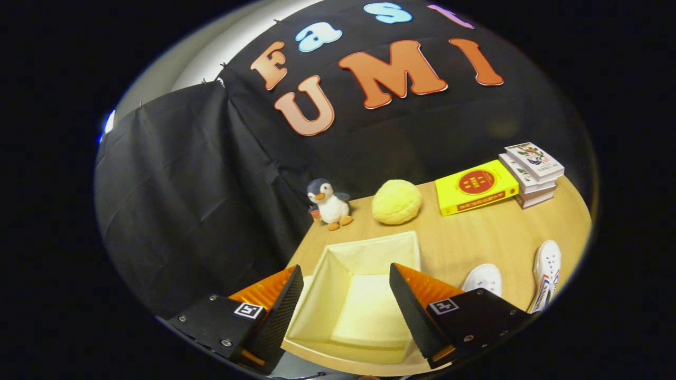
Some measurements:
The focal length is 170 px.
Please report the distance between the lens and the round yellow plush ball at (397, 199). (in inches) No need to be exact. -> That's 20 inches.
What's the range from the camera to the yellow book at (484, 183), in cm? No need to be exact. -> 40 centimeters from the camera.
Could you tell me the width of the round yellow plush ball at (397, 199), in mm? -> That'd be about 155 millimeters.
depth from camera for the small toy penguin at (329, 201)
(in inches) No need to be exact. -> Roughly 27 inches.
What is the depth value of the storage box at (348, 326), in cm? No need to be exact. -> It's about 28 centimeters away.
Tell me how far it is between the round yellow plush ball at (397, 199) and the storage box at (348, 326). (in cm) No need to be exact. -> Somewhere around 42 centimeters.
